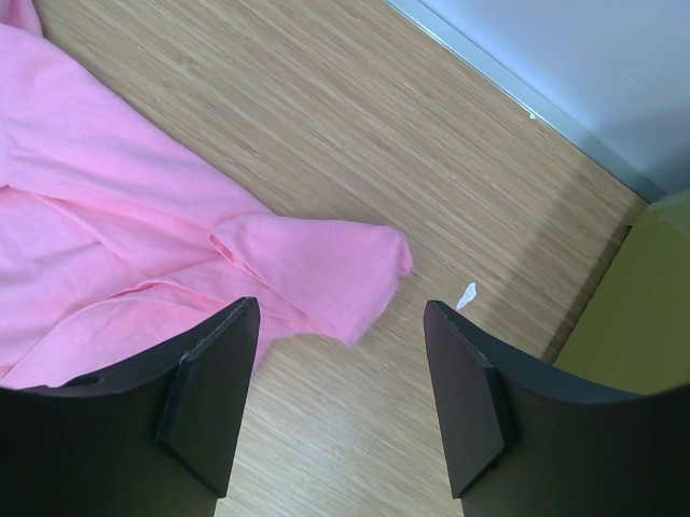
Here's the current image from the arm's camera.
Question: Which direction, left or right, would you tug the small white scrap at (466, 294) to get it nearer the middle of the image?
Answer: left

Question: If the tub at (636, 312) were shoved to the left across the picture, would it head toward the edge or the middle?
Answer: the middle

